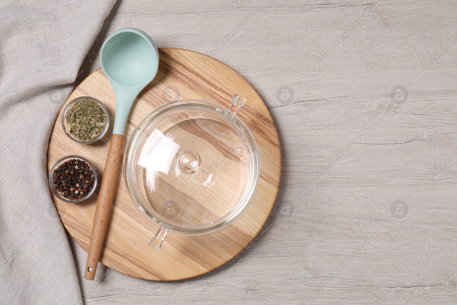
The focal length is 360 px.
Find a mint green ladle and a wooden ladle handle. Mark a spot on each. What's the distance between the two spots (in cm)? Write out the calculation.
Mint green ladle: pixel (126, 84), depth ~ 45.0 cm
Wooden ladle handle: pixel (103, 205), depth ~ 43.6 cm
Offset across the image ~ 15.1 cm
Depth offset = 45.0 - 43.6 = 1.4 cm
Total distance = sqrt(offset across the image**2 + depth offset**2) = sqrt(15.1**2 + 1.4**2) = 15.2 cm
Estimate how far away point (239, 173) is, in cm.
43.3
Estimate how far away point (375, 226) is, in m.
0.520
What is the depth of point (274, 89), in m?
0.507
